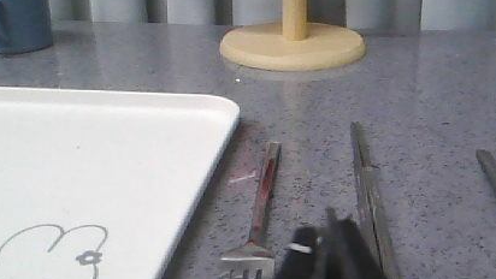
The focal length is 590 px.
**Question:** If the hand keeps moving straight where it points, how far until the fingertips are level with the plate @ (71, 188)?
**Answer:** Roughly 20.4 centimetres.

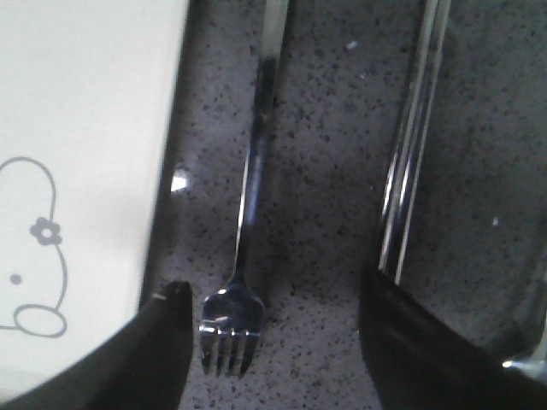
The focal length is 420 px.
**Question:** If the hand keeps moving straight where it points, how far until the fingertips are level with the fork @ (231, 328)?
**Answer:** Roughly 4.4 centimetres.

